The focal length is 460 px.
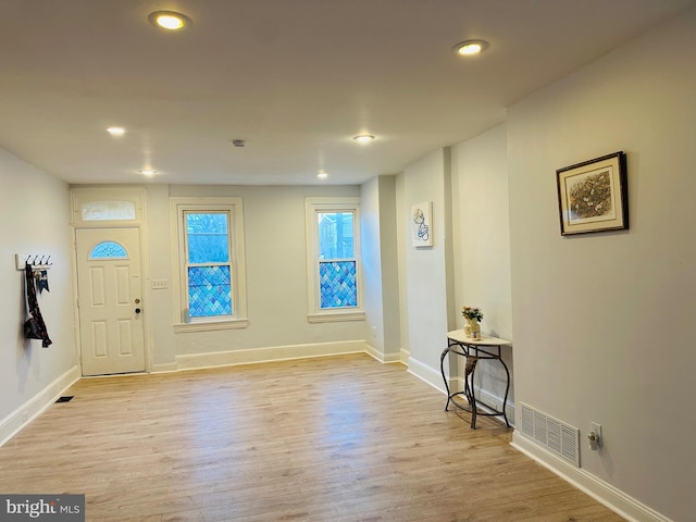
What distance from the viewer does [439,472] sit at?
3010 millimetres

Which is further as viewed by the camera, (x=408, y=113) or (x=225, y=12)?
(x=408, y=113)

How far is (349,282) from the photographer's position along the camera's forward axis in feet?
22.2

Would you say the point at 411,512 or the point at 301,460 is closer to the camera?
the point at 411,512

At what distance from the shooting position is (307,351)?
6.51m

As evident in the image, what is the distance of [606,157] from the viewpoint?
242 centimetres

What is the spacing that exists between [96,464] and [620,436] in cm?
340

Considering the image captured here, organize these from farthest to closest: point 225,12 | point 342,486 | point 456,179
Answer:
point 456,179 → point 342,486 → point 225,12

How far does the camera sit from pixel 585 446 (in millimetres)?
2684

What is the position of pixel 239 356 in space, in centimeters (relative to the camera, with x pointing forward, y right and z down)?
(627, -148, 130)

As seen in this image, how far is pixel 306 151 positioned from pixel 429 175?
4.42 ft

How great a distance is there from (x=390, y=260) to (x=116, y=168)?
3401 millimetres

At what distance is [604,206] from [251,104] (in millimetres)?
2197

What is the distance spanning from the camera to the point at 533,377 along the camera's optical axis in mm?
3104

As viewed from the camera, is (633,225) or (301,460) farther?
(301,460)

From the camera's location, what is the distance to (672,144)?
6.88 ft

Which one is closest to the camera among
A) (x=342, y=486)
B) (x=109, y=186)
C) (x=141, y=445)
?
(x=342, y=486)

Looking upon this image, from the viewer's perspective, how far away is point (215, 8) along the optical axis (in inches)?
71.6

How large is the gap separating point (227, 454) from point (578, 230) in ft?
9.30

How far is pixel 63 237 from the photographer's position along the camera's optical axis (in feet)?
18.0

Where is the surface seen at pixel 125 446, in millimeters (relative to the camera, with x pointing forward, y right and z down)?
(3588, -1744, 1454)

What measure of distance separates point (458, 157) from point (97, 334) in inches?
192

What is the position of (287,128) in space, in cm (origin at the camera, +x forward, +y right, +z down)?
(359, -47, -104)
